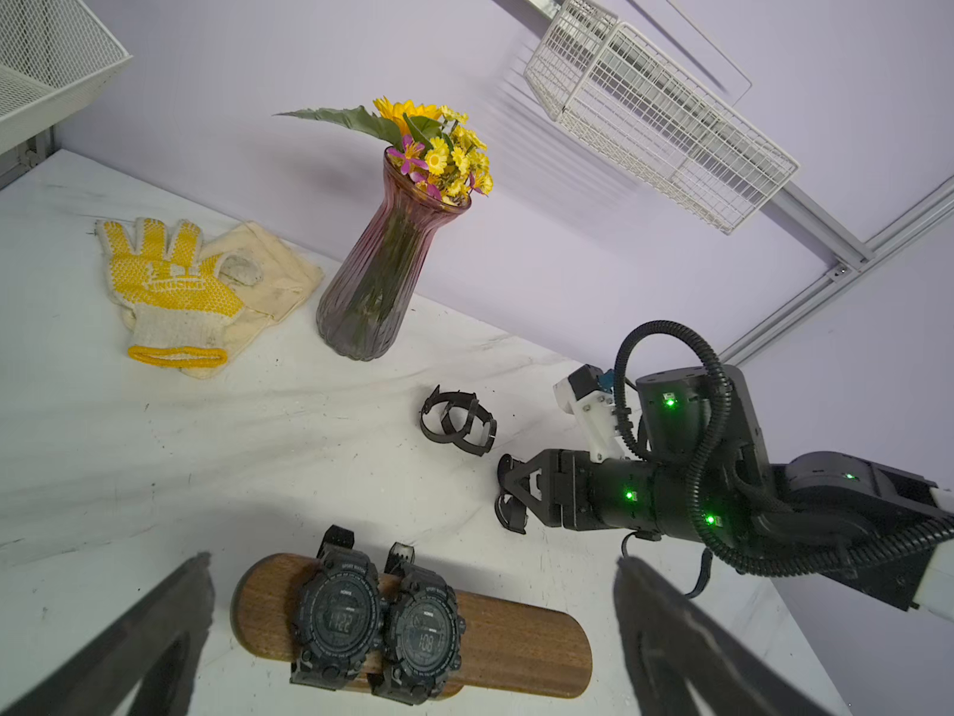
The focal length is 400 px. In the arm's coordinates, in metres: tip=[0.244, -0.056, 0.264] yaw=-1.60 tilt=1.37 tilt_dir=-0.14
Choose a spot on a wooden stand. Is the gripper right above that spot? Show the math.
Wooden stand: at (528, 645)
Where the gripper would land: below the image
Error right in the image ≈ 0.177 m
Error up in the image ≈ 0.052 m
Image right, in the arm's axes = (cos(yaw), sin(yaw)) = (cos(-1.60), sin(-1.60)) = (-0.029, -1.000)
Image up, in the arm's axes = (-sin(yaw), cos(yaw)) = (1.000, -0.029)
Move = error right × image right + error up × image up = 0.177 × (-0.029, -1.000) + 0.052 × (1.000, -0.029) = (0.047, -0.179) m
Goal = tip + move = (0.244, -0.056) + (0.047, -0.179) = (0.291, -0.235) m
Length of the move = √(0.047² + (-0.179)²) = 0.185 m
Lined up (within 0.02 m)? 0.185 ≥ 0.02, so no
